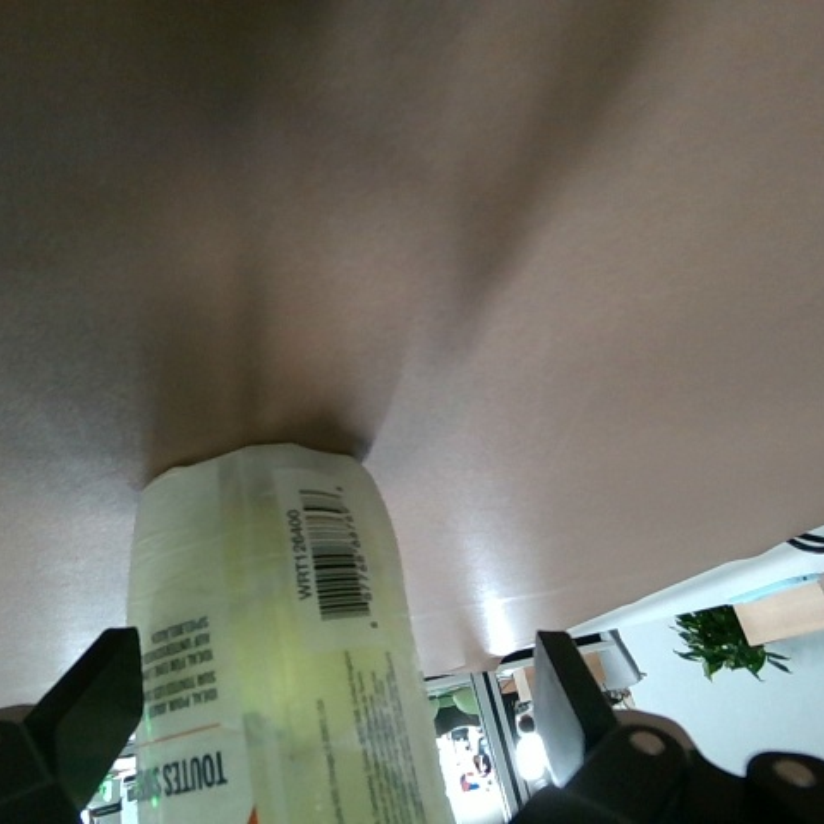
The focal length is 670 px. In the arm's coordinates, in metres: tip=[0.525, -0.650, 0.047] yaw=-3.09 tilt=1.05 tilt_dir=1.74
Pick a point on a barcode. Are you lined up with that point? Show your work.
Barcode: pixel (335, 553)
Where the gripper would land if lowered vertically: (299, 465)
Error right in the image ≈ 0.006 m
Error up in the image ≈ 0.020 m, ignoring height (the point only appears below the landing spot because of the viewpoint)
Image right, in the arm's axes = (cos(yaw), sin(yaw)) = (cos(-3.09), sin(-3.09)) = (-0.999, -0.052)
Image up, in the arm's axes = (-sin(yaw), cos(yaw)) = (0.052, -0.999)
Move = error right · image right + error up · image up = 0.006 · (-0.999, -0.052) + 0.020 · (0.052, -0.999) = (-0.005, -0.020) m
New position = tip + move = (0.525, -0.650) + (-0.005, -0.020) = (0.520, -0.670) m
Distance to move = √((-0.005)² + (-0.020)²) = 0.021 m
Lined up (within 0.02 m)? 0.021 ≥ 0.02, so no
